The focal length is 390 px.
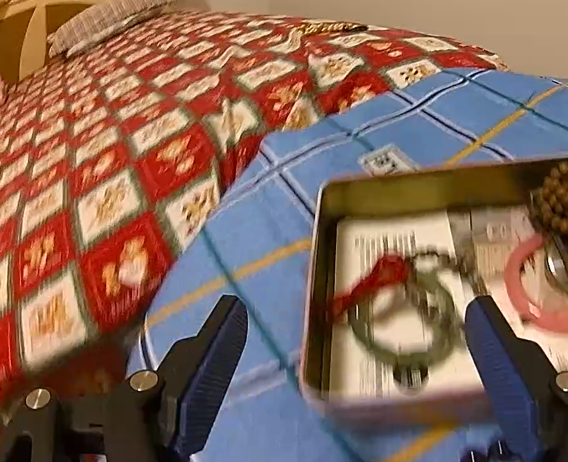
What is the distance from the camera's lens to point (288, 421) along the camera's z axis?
190 mm

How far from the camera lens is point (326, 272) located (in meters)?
0.237

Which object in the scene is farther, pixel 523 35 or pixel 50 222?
pixel 523 35

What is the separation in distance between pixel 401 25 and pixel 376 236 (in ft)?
5.118

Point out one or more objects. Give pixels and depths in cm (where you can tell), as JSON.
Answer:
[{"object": "open pink tin box", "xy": [404, 407], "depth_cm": 15.0}, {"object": "red patterned quilt", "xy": [62, 206], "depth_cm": 41.7}, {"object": "dark green bracelet", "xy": [402, 315]}, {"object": "pink bangle", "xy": [561, 315]}, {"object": "red tassel", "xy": [383, 277], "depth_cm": 20.7}]

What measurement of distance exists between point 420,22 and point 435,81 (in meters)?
1.280

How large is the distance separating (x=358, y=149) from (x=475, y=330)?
0.243 m

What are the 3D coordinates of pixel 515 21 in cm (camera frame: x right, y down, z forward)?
(77.1, -71.8, 103.1)

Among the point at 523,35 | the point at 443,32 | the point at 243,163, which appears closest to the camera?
the point at 243,163

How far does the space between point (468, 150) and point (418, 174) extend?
0.096 m

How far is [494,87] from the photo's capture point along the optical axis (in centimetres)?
34.0

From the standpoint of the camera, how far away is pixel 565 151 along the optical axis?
10.33 inches

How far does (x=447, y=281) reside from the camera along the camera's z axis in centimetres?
22.4

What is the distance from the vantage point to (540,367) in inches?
2.72

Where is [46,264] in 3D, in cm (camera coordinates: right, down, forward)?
(-25.0, 3.9, 35.7)

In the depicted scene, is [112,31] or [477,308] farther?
[112,31]

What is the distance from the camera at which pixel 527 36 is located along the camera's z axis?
1031 millimetres

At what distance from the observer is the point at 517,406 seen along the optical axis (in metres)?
0.067
